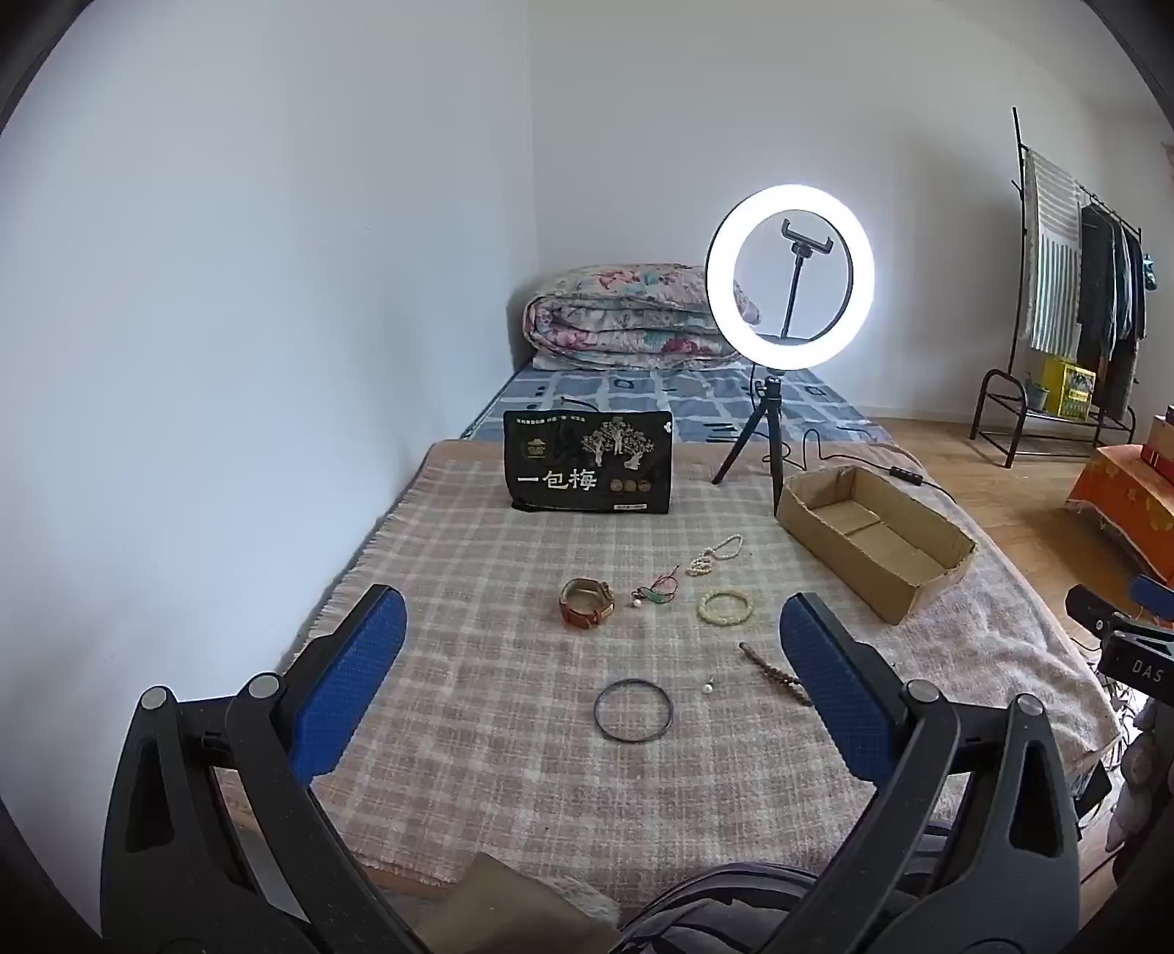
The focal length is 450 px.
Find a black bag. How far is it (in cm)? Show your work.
Location: (588, 461)
Edges: (504, 460), (671, 462)
Apparent size = sqrt((671 - 504)^2 + (462 - 460)^2) = 167 px
True size ≈ 23.7 cm
Depth = focal length * true size / apparent size = 450 * 23.7 / 167 = 63.9 cm
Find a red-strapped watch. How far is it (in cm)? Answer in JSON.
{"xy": [585, 601], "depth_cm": 49.0}
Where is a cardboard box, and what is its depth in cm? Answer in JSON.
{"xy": [882, 541], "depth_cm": 54.0}
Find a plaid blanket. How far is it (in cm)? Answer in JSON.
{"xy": [475, 750], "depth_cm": 32.5}
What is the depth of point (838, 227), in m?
0.48
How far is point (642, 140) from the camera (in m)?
1.45
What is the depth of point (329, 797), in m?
0.26
